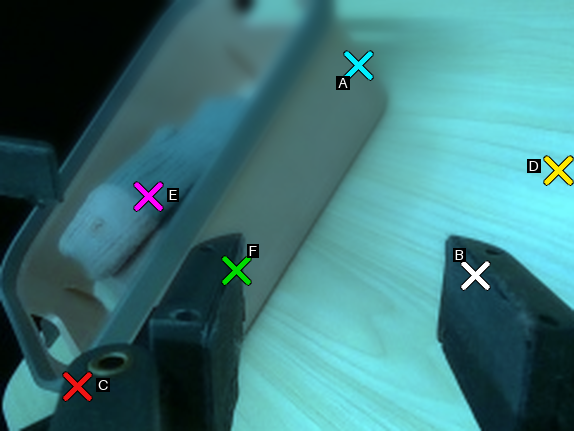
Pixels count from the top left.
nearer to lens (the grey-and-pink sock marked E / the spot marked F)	The spot marked F
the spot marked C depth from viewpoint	6.4 centimeters
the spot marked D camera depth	23.7 centimeters
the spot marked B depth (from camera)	8.9 centimeters
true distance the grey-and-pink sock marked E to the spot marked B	25.4 centimeters
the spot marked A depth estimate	30.7 centimeters
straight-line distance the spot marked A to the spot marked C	27.5 centimeters
